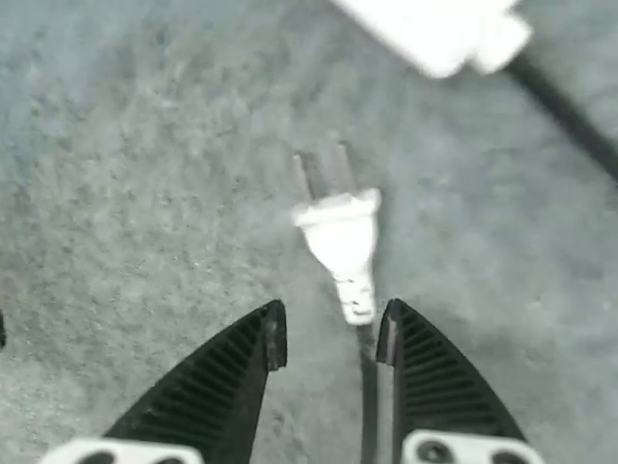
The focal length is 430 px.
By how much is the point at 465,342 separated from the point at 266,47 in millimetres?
109

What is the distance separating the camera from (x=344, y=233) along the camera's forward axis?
12.4cm

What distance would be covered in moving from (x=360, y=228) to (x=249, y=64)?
0.177 feet

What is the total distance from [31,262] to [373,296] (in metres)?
0.125

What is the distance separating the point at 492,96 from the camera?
11.1cm

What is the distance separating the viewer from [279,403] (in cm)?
17.2

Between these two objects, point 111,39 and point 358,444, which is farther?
point 358,444

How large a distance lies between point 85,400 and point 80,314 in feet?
0.158

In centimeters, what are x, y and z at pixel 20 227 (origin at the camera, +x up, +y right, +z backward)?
(0.2, -10.5, -15.4)

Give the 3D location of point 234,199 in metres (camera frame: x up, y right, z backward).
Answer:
(0.010, -0.026, -0.136)

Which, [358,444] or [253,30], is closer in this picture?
[253,30]

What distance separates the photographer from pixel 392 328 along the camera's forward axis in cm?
11.4

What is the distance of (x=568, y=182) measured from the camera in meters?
0.117

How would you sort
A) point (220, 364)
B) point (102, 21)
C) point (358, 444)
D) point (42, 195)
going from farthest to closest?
1. point (358, 444)
2. point (42, 195)
3. point (102, 21)
4. point (220, 364)

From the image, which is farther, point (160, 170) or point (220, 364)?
point (160, 170)

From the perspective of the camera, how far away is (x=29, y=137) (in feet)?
0.451

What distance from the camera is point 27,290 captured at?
6.58 inches

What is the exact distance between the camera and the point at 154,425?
0.258 feet

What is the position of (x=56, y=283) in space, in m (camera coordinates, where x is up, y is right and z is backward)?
(-0.019, -0.098, -0.163)

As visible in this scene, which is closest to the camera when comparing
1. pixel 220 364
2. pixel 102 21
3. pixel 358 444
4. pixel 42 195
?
pixel 220 364

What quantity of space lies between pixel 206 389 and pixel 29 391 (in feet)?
0.506

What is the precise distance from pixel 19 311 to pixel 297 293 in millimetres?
115

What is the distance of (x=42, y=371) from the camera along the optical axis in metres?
0.186
